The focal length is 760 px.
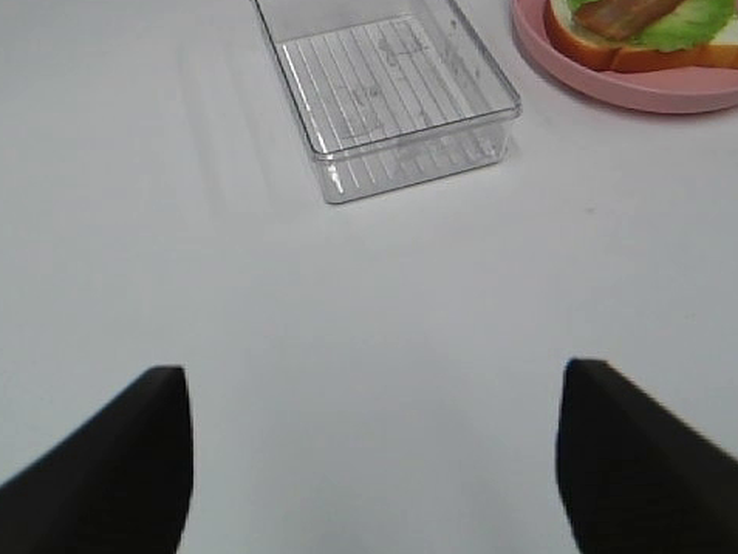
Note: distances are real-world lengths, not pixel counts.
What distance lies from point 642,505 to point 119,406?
6.6 cm

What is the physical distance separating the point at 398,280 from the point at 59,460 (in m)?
0.355

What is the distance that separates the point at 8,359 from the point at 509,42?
402 millimetres

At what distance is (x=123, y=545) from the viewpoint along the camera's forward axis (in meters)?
0.093

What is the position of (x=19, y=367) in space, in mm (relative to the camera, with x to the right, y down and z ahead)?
(-186, 47, 415)

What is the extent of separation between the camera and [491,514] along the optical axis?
1.185 ft

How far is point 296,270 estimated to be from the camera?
1.469 feet

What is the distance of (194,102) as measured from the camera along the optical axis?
538mm

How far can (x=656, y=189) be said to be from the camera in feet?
1.562

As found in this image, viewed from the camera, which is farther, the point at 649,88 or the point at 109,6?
the point at 109,6

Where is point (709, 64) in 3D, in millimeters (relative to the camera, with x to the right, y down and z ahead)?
(240, -150, 531)

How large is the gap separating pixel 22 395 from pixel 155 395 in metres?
0.339

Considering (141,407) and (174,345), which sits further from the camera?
(174,345)

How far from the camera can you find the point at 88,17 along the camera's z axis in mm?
603

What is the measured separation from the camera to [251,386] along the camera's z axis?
1.324ft

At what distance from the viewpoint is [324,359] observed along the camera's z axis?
411mm

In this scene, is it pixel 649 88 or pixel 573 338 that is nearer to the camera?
pixel 573 338

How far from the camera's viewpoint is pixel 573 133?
0.508 meters

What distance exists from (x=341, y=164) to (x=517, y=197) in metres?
0.114

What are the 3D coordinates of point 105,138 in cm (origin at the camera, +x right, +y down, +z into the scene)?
(-18.0, -9.5, 51.9)

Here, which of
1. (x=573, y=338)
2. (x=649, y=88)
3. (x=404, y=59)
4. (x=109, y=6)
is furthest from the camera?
(x=109, y=6)

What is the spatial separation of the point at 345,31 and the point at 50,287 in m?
0.291

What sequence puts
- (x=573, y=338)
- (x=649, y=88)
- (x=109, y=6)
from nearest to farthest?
(x=573, y=338) → (x=649, y=88) → (x=109, y=6)
